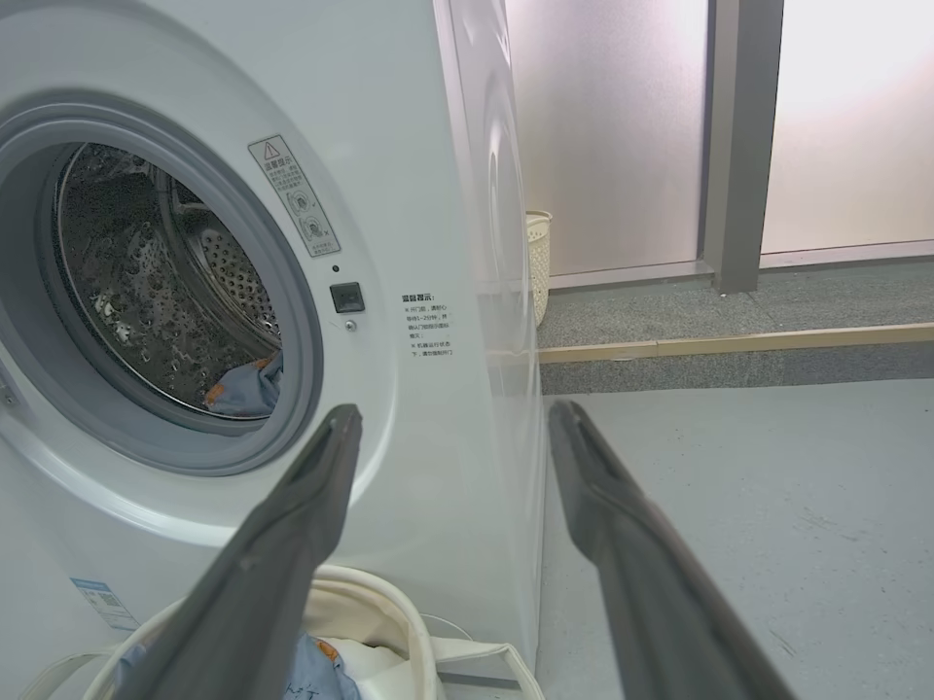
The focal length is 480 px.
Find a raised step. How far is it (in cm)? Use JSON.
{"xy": [808, 366], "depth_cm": 92.0}
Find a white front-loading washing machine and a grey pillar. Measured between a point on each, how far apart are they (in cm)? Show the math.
White front-loading washing machine: pixel (428, 176), depth ≈ 28.3 cm
Grey pillar: pixel (736, 146), depth ≈ 98.1 cm
Difference across the image ≈ 68.2 cm
Depth difference = 98.1 - 28.3 = 69.8 cm
Straight-line distance = sqrt(difference across the image^2 + depth difference^2) = sqrt(68.2^2 + 69.8^2) = 97.6 cm
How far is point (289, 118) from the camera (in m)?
0.28
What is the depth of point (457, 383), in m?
0.34
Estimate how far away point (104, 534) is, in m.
0.53
